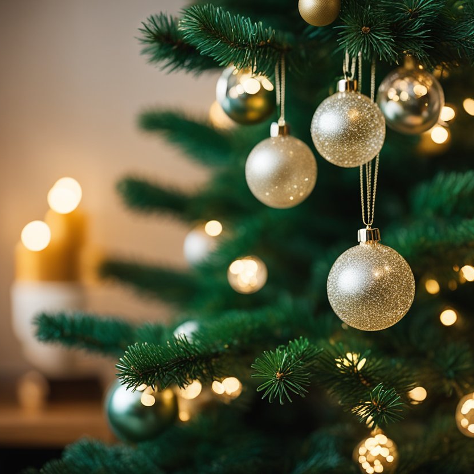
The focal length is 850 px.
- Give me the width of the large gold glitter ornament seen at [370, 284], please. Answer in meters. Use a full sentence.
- Width-wise, the large gold glitter ornament seen at [370, 284] comes in at 0.056 m.
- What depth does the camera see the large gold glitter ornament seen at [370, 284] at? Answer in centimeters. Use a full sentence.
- The estimated depth of the large gold glitter ornament seen at [370, 284] from the camera is 53.7 cm.
